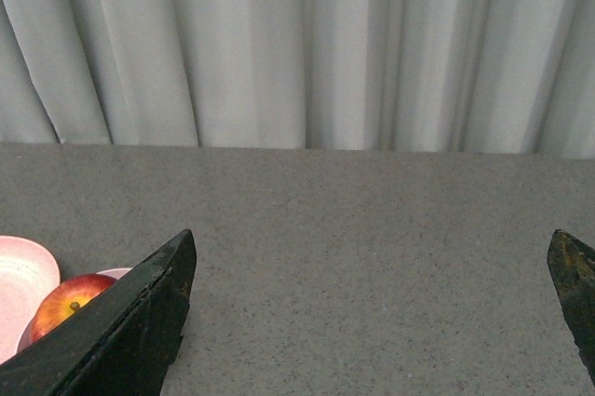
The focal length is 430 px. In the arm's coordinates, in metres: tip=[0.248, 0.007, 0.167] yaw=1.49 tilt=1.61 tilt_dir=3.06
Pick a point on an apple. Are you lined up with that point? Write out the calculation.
Apple: at (77, 290)
Going straight down, the gripper lands: below the picture
Gap right in the picture ~ -0.214 m
Gap up in the picture ~ 0.167 m
Picture right, in the arm's axes = (cos(yaw), sin(yaw)) = (cos(1.49), sin(1.49)) = (0.081, 0.997)
Picture up, in the arm's axes = (-sin(yaw), cos(yaw)) = (-0.997, 0.081)
Move = gap right * picture right + gap up * picture up = -0.214 * (0.081, 0.997) + 0.167 * (-0.997, 0.081) = (-0.184, -0.200) m
Goal = tip + move = (0.248, 0.007) + (-0.184, -0.200) = (0.064, -0.193) m
Distance to move = sqrt((-0.184)**2 + (-0.200)**2) = 0.272 m
Lined up (within 0.02 m)? 0.272 >= 0.02, so no
